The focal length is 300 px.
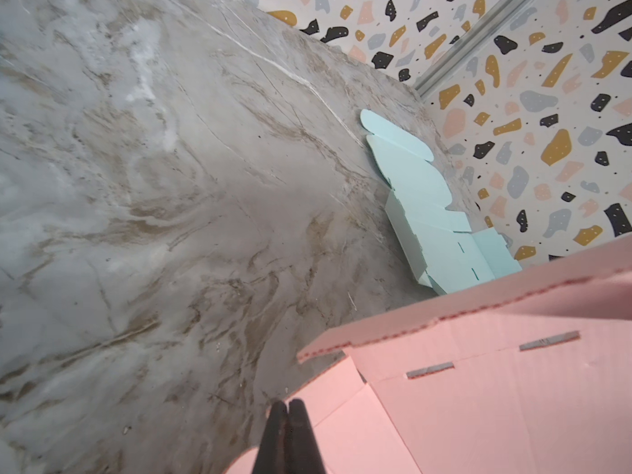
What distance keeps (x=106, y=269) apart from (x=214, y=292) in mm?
68

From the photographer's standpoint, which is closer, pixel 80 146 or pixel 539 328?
pixel 539 328

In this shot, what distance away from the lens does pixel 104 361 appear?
0.495ft

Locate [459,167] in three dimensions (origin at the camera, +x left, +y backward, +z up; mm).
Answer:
(-335, -765, 152)

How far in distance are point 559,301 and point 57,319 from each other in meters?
0.220

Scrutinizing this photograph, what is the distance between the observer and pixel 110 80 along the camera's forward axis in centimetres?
22.4

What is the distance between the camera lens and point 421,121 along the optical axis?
0.676m

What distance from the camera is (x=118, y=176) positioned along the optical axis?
0.648 feet

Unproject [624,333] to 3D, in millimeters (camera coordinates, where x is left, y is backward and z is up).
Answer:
(-109, -119, -32)

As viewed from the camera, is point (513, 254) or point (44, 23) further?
point (513, 254)

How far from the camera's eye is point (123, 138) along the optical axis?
211mm

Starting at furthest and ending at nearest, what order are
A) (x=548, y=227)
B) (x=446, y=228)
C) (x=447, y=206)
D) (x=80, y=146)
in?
(x=548, y=227)
(x=447, y=206)
(x=446, y=228)
(x=80, y=146)

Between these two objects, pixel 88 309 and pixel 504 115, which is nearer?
pixel 88 309

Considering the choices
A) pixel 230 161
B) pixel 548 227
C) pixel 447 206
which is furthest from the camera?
pixel 548 227

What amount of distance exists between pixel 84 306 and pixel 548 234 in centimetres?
78.3

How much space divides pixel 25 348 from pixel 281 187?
8.66 inches

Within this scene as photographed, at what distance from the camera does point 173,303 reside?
18.7 cm

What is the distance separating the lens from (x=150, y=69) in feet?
0.835

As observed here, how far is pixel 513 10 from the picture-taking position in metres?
0.676

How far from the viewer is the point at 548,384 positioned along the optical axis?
13.5 centimetres

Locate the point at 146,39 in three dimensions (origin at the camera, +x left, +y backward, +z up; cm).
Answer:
(15.4, -26.5, 16.6)

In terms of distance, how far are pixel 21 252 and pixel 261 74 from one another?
29.9cm

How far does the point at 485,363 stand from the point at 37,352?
8.12 inches
